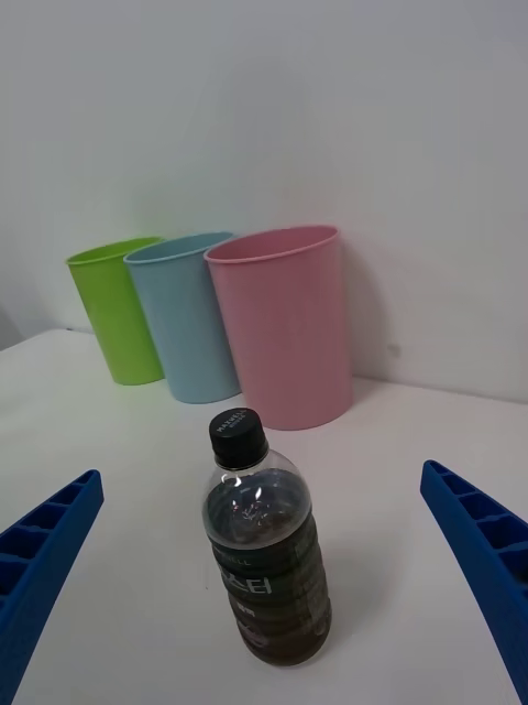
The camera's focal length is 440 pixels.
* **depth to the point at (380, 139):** 48 cm
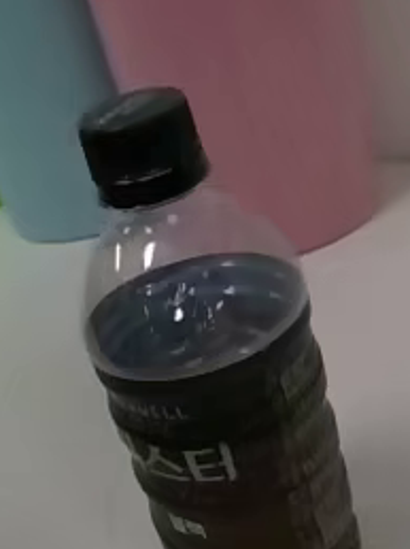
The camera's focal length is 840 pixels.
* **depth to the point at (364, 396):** 39 cm
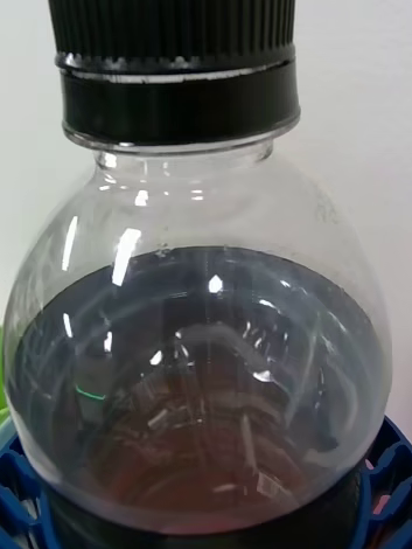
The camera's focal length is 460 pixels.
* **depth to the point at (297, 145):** 21 cm
